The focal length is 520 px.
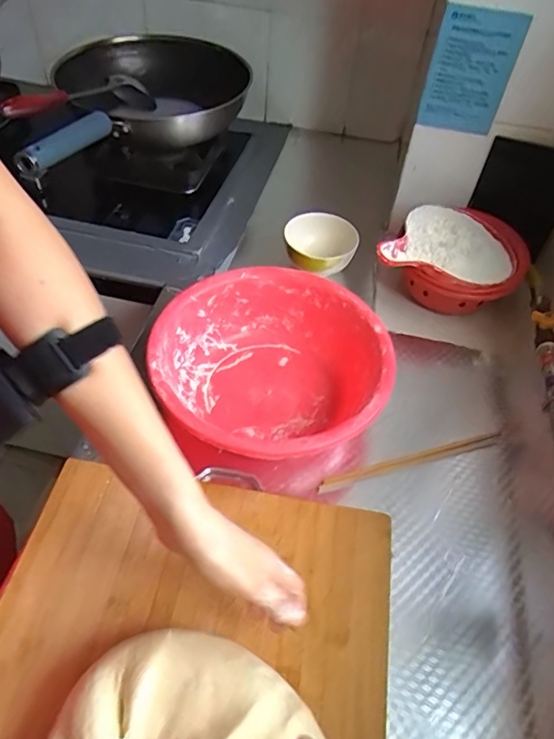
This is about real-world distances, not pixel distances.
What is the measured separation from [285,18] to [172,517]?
105.1 centimetres

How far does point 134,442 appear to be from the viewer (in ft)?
1.082

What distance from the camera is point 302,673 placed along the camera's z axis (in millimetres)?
442

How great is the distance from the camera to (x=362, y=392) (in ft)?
2.013

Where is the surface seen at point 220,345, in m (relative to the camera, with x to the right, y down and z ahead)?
(-0.074, -0.032, 0.689)

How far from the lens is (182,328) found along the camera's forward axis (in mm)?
627

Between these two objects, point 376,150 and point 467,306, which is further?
point 376,150

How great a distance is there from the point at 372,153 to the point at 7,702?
3.685 ft

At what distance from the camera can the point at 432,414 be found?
2.177 feet

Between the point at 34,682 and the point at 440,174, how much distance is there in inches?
33.05

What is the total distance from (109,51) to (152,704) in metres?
1.005

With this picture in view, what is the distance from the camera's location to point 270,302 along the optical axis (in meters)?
0.685

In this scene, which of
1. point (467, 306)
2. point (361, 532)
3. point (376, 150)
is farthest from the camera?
point (376, 150)

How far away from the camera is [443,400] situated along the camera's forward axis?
687 mm

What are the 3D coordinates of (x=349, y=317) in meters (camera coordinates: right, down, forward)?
(0.090, -0.065, 0.650)

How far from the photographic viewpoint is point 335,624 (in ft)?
1.526

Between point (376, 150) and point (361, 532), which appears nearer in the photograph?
point (361, 532)

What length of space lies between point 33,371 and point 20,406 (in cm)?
2.6

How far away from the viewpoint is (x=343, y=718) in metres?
0.428

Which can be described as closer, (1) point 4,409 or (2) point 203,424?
(1) point 4,409

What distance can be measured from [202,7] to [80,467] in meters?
0.928

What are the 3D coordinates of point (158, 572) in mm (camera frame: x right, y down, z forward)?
(-110, 188, 483)

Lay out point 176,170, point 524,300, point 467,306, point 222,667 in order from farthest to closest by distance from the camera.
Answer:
point 176,170, point 524,300, point 467,306, point 222,667
